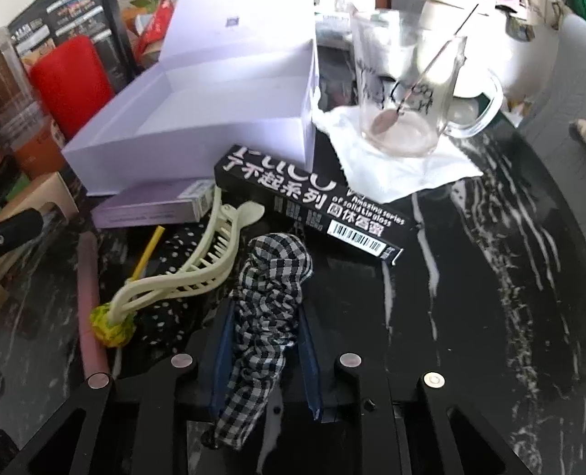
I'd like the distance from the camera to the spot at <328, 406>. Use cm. About 6.4 centimeters.
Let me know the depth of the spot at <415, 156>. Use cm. About 20.2 centimeters.
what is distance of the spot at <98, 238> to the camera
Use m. About 0.190 meters.
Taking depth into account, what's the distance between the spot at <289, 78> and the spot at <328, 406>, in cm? About 35.4 centimeters.
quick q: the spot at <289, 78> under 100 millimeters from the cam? No.
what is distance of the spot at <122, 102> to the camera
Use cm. About 25.3 centimeters.
